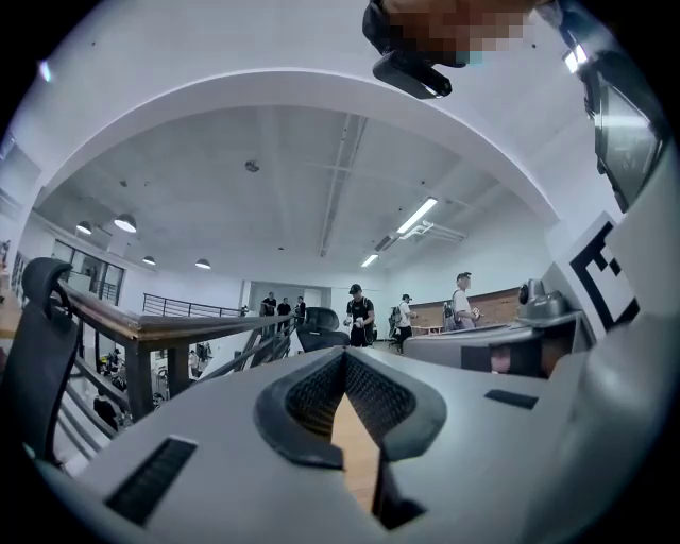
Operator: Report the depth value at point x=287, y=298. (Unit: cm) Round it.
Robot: Depth: 626 cm.
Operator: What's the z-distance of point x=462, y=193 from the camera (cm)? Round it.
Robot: 258 cm or so.
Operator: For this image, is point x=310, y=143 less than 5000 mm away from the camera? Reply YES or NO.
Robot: YES
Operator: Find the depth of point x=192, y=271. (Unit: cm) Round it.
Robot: I'd say 497 cm.
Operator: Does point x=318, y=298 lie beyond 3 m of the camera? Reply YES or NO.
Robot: YES
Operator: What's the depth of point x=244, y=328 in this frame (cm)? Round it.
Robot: Approximately 83 cm.
